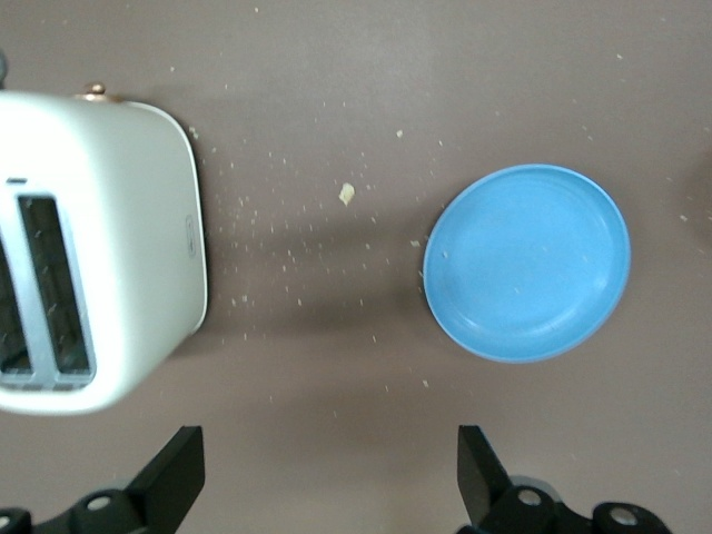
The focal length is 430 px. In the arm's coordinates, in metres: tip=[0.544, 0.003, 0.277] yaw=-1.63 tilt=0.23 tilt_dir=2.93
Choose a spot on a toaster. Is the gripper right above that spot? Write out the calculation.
Toaster: pixel (105, 283)
Where the gripper would land: (358, 243)
Error right in the picture ≈ -0.161 m
Error up in the picture ≈ 0.018 m (measured parallel to the ground, though from here the point appears below the landing spot)
Picture right, in the arm's axes = (cos(yaw), sin(yaw)) = (cos(-1.63), sin(-1.63)) = (-0.059, -0.998)
Picture up, in the arm's axes = (-sin(yaw), cos(yaw)) = (0.998, -0.059)
Move = error right × picture right + error up × picture up = -0.161 × (-0.059, -0.998) + 0.018 × (0.998, -0.059) = (0.027, 0.160) m
Target = tip + move = (0.544, 0.003) + (0.027, 0.160) = (0.571, 0.163) m
Distance to move = √(0.027² + 0.160²) = 0.162 m
Lined up (within 0.02 m)? 0.162 ≥ 0.02, so no
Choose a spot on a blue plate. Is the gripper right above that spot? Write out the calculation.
Blue plate: pixel (527, 266)
Where the gripper would land: (358, 243)
Error right in the picture ≈ 0.171 m
Error up in the picture ≈ -0.025 m
Picture right, in the arm's axes = (cos(yaw), sin(yaw)) = (cos(-1.63), sin(-1.63)) = (-0.059, -0.998)
Picture up, in the arm's axes = (-sin(yaw), cos(yaw)) = (0.998, -0.059)
Move = error right × picture right + error up × picture up = 0.171 × (-0.059, -0.998) + (-0.025) × (0.998, -0.059) = (-0.035, -0.169) m
Target = tip + move = (0.544, 0.003) + (-0.035, -0.169) = (0.509, -0.166) m
Distance to move = √((-0.035)² + (-0.169)²) = 0.173 m
Lined up (within 0.02 m)? 0.173 ≥ 0.02, so no
